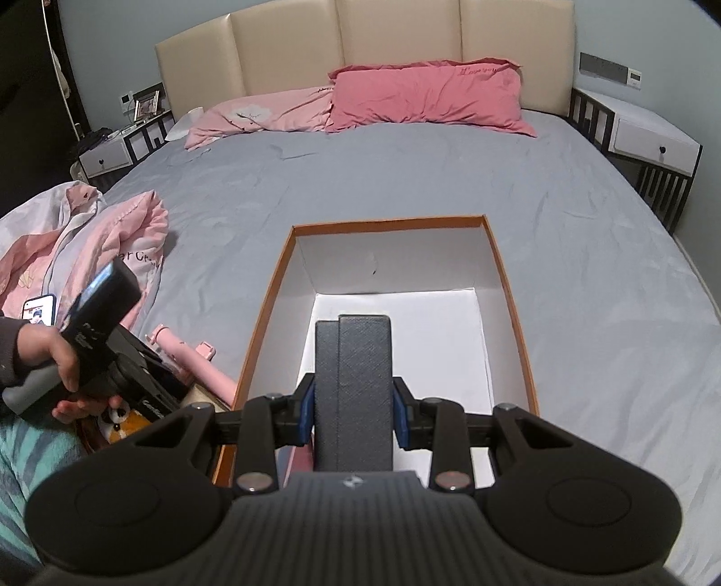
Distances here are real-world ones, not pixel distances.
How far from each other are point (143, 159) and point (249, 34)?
0.754 metres

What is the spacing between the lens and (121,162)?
4.011 ft

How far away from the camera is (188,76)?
1.178m

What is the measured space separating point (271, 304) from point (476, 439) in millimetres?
250

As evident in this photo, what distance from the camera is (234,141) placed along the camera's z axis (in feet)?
3.440

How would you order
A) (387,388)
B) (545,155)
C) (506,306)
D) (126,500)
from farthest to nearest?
(545,155), (506,306), (387,388), (126,500)

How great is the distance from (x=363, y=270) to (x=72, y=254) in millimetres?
464

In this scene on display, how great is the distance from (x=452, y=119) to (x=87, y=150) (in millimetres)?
1813

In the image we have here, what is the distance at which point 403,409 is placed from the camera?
10.3cm

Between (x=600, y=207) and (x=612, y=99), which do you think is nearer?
(x=600, y=207)

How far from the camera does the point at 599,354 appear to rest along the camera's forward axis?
0.329 metres

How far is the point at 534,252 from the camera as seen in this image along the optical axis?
18.44 inches

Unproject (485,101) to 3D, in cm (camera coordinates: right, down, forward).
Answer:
(41.3, -65.2, 89.1)

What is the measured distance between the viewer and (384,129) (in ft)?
3.023

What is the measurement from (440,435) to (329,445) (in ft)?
0.166

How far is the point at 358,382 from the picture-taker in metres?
0.120

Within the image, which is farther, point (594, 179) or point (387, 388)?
point (594, 179)

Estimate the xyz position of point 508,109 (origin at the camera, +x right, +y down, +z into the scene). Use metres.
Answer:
(0.491, -0.632, 0.885)

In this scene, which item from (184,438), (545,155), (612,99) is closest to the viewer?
(184,438)

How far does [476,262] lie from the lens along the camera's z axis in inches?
14.64

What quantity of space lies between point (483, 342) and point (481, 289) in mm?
65

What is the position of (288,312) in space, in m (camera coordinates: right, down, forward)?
(-0.072, 0.010, 0.344)

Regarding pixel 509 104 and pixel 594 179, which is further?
pixel 509 104
